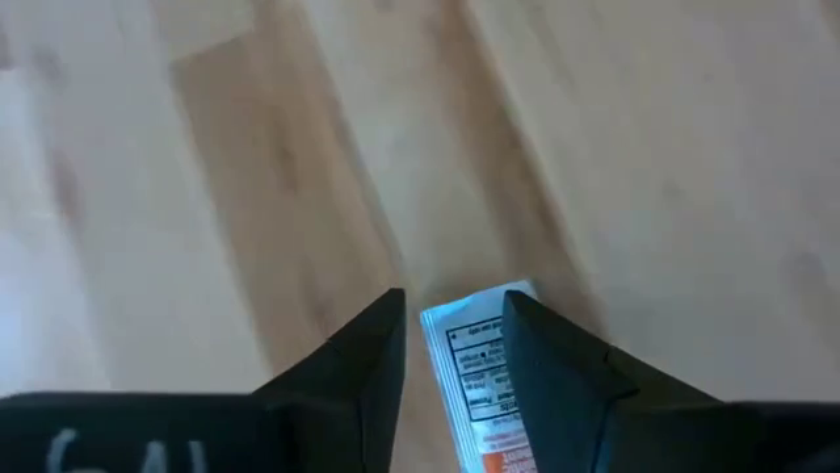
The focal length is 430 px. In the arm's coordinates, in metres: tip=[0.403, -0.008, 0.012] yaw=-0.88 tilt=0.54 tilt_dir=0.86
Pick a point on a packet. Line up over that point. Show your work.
Packet: at (475, 375)
Going straight down, the gripper lands at: (462, 315)
Error right in the picture ≈ 0.004 m
Error up in the picture ≈ -0.015 m
Picture right, in the arm's axes = (cos(yaw), sin(yaw)) = (cos(-0.88), sin(-0.88)) = (0.637, -0.771)
Picture up, in the arm's axes = (-sin(yaw), cos(yaw)) = (0.771, 0.637)
Move = error right · picture right + error up · picture up = 0.004 · (0.637, -0.771) + (-0.015) · (0.771, 0.637) = (-0.009, -0.013) m
New position = tip + move = (0.403, -0.008) + (-0.009, -0.013) = (0.394, -0.021) m
Distance to move = √((-0.009)² + (-0.013)²) = 0.016 m
Lined up before the move (within 0.02 m)? 0.016 < 0.02, so yes
